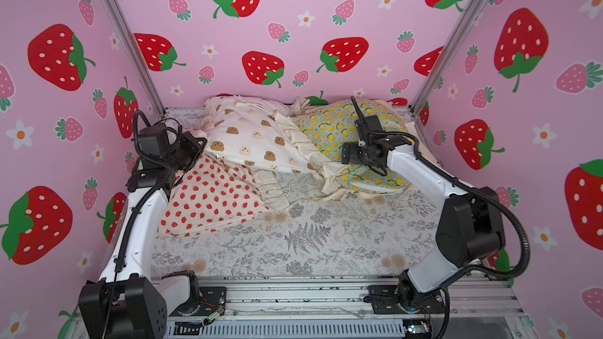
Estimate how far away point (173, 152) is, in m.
0.669
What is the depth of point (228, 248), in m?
0.851
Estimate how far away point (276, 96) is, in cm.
123.8
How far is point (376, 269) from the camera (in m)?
0.811
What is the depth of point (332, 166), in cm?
92.1
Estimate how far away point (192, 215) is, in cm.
87.7
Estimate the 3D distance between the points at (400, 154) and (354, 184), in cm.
27.1
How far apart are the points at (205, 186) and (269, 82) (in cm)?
54.5
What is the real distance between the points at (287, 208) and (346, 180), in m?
0.226
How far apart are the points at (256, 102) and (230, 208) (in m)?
0.415
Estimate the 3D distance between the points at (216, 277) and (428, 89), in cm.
110.1
